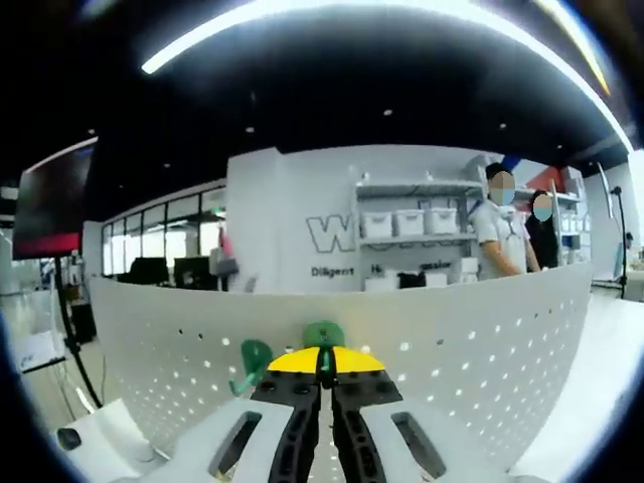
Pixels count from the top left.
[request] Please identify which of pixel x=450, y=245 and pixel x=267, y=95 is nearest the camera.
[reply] pixel x=267, y=95
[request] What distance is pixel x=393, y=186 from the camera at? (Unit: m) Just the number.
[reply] 2.04
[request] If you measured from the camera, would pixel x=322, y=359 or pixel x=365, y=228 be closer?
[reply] pixel x=322, y=359
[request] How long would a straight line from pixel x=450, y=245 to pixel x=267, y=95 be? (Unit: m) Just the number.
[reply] 2.77
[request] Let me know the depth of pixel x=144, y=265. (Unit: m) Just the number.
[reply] 2.02
